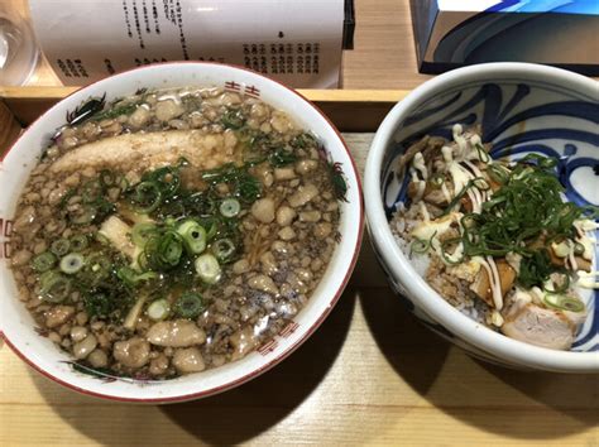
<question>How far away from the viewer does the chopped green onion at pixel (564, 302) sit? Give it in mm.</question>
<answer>Roughly 422 mm.</answer>
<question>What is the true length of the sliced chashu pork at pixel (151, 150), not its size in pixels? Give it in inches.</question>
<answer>About 4 in.</answer>
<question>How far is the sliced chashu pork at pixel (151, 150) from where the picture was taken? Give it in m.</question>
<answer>The depth is 0.46 m.</answer>
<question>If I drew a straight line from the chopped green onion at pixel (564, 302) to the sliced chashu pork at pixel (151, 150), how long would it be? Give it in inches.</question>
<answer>9 in</answer>
